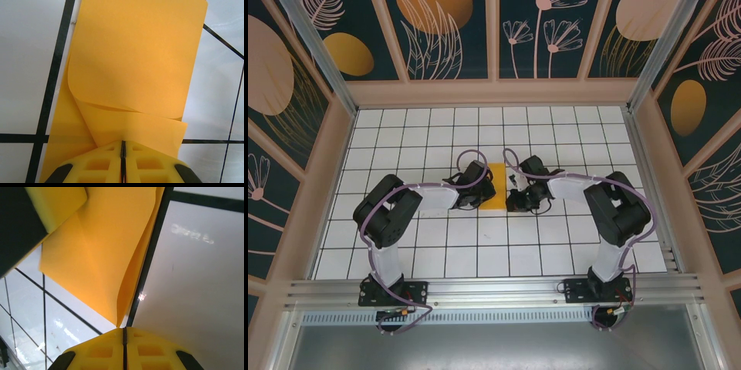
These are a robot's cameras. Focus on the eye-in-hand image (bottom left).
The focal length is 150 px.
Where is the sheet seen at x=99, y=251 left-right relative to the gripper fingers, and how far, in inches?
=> 0.6 to the left
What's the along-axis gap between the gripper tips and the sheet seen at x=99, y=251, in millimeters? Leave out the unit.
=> 24
